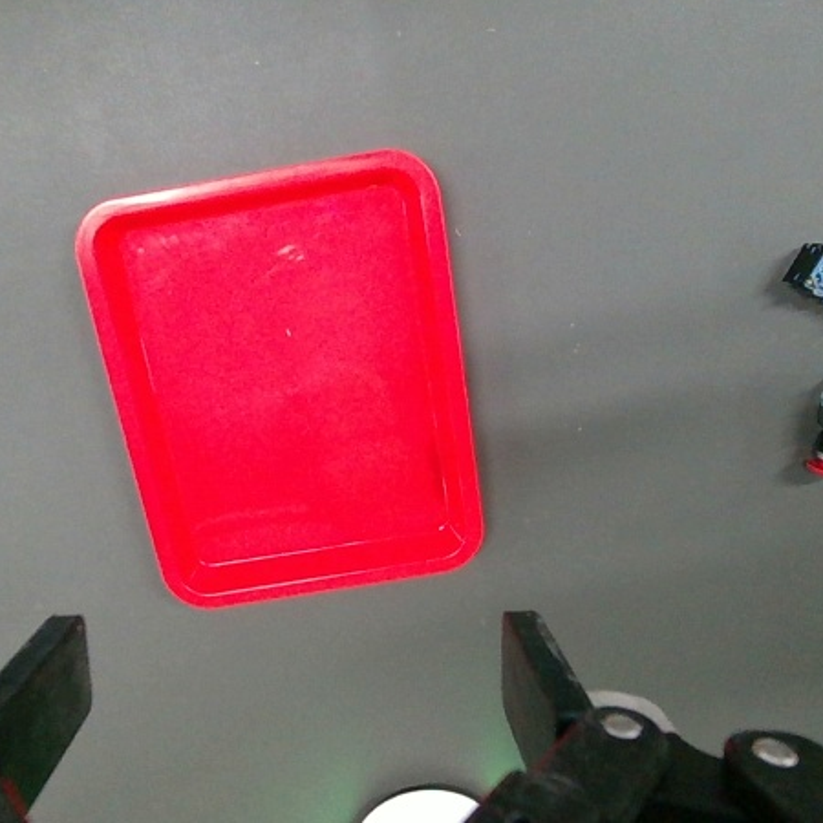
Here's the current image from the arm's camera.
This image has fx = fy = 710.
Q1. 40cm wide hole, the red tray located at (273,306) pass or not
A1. Yep

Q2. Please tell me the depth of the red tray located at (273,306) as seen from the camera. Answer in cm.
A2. 54.6

